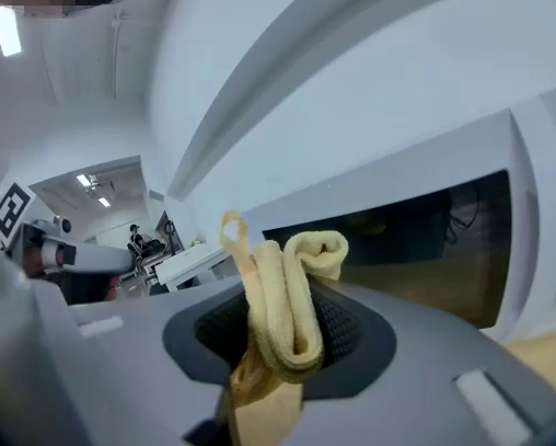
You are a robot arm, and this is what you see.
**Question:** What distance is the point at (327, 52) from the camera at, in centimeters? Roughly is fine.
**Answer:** ~37 centimeters

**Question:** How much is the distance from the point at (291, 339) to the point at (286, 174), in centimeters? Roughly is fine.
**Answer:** ~69 centimeters

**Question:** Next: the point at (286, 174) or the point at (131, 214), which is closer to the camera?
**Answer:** the point at (286, 174)

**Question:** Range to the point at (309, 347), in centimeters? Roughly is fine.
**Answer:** ~8 centimeters

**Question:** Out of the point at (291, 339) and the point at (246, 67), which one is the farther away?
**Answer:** the point at (246, 67)

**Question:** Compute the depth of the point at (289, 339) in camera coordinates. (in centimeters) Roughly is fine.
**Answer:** ~8 centimeters

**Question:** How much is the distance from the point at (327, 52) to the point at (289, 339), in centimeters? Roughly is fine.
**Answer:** ~71 centimeters

